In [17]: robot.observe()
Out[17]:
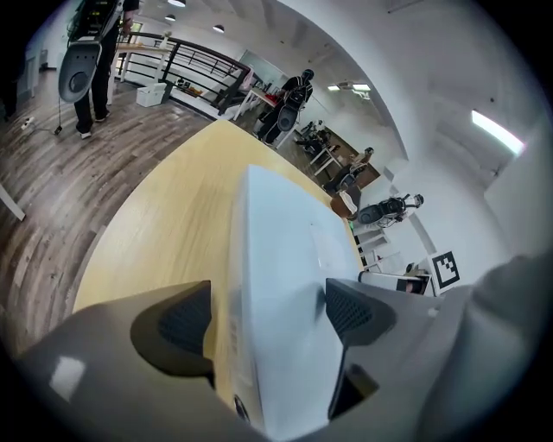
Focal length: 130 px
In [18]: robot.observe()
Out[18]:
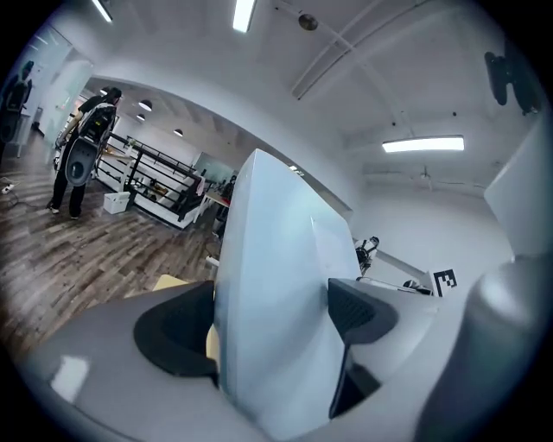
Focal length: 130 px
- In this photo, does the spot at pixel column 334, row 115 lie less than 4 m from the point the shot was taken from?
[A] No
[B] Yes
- B
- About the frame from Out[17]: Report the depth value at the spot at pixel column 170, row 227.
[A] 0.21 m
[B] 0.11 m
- B
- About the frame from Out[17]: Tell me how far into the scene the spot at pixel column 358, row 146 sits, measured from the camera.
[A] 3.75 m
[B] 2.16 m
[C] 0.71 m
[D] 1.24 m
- A
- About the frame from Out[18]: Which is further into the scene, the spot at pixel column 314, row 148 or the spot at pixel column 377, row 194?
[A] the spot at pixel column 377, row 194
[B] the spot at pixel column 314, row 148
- A
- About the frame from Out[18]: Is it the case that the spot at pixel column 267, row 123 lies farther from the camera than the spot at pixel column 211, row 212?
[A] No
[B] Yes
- A
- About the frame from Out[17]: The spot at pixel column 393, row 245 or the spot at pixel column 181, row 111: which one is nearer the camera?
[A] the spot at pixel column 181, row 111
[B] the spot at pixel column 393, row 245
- A
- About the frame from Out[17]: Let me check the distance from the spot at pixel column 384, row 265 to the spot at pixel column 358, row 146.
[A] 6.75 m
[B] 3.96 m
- B
